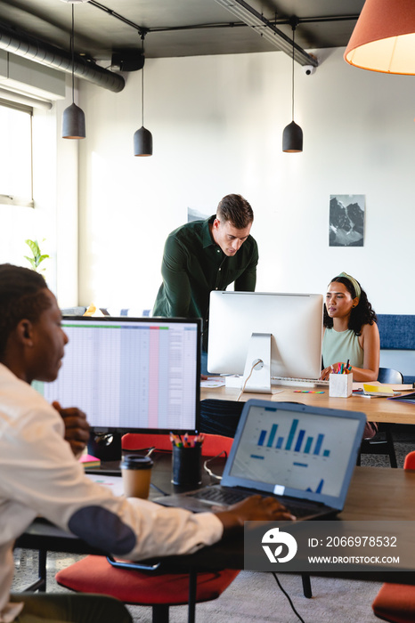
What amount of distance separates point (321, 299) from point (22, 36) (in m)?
4.47

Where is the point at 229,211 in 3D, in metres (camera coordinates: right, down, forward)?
(0.11, -0.51, 3.64)

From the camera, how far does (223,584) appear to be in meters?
1.92

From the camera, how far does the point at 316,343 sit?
317cm

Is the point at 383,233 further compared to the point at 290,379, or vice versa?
the point at 383,233

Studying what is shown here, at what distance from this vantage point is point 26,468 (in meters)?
1.19

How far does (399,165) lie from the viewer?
6.98 meters

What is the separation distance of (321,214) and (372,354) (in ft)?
11.3

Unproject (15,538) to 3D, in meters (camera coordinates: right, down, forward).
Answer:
(-0.35, 0.41, 1.30)

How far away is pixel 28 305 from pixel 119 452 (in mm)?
836

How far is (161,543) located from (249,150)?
6511mm

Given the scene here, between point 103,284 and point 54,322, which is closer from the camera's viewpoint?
point 54,322

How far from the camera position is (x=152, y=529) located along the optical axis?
1273mm

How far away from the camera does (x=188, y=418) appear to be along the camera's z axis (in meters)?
2.04

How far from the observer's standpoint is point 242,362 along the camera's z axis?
3.26 meters

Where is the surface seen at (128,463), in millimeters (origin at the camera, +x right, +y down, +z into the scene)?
(-181, 348, 1640)

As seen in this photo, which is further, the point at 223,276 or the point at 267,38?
the point at 267,38

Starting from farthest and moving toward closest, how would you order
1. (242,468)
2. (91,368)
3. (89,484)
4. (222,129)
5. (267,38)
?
1. (222,129)
2. (267,38)
3. (91,368)
4. (242,468)
5. (89,484)

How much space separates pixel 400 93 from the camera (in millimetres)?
6914

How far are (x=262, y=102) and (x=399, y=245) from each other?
202 cm

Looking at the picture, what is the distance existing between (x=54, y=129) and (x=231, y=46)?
6.67 feet

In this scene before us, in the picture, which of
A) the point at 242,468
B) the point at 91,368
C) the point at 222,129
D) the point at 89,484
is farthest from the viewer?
the point at 222,129

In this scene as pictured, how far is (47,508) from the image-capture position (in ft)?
3.95
